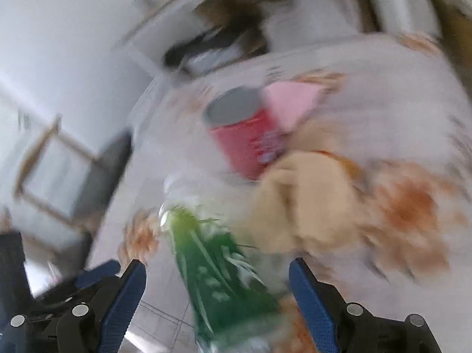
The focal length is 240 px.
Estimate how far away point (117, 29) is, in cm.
129.6
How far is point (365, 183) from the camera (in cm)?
15.7
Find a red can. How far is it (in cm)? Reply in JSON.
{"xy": [238, 118], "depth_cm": 18.7}
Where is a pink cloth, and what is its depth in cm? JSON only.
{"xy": [289, 101], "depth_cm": 26.0}
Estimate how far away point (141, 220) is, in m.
0.299
